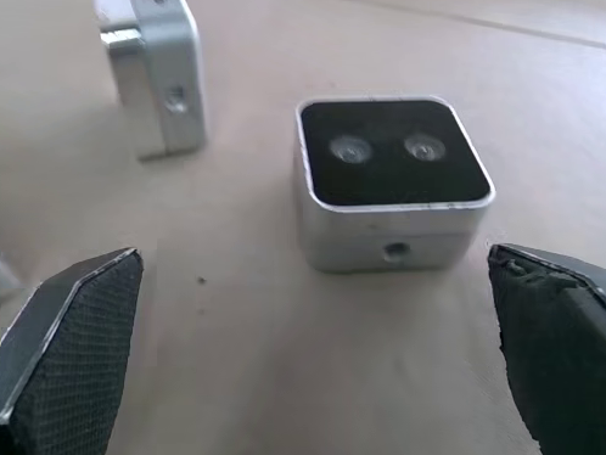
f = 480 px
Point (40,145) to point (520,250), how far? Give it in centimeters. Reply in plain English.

Roughly 12.9 cm.

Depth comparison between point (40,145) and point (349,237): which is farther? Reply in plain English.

Point (40,145), I'd say.

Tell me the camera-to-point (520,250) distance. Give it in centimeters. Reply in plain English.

Estimated at 9.2 cm.

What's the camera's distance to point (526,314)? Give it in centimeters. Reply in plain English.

Looks like 8.5 cm.

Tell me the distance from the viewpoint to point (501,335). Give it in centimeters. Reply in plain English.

Around 9.2 cm.

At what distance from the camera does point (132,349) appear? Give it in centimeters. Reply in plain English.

It's 9.9 cm away.

